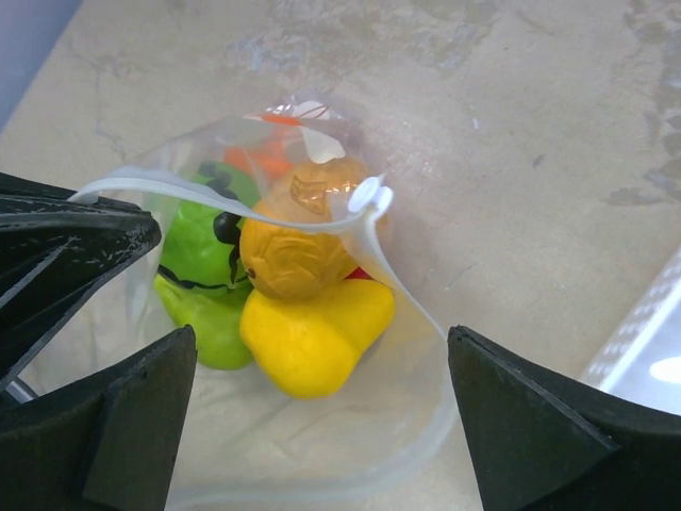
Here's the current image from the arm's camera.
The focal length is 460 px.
Q1. Between the point at (311, 415) and the point at (179, 73), which is at greater depth?
A1. The point at (179, 73) is further.

Q2. Report the depth value at the point at (532, 394).
A2. It's about 92 mm away.

Q3. From where this photo was taken, how far away is the point at (364, 440)?
A3. Roughly 327 mm from the viewpoint.

Q4. Is the point at (96, 234) nearer to the point the photo was taken from than the point at (680, 154)?
A4. Yes.

Q5. From where this photo was taken, how far away is the point at (306, 348)?
A5. Maybe 246 mm.

Q6. What is the true 3D distance from the point at (96, 234) to the point at (680, 154)?
A6. It comes to 358 mm.

Q7. Please determine how far apart the point at (532, 394) and the point at (179, 73) are.
A7. approx 430 mm

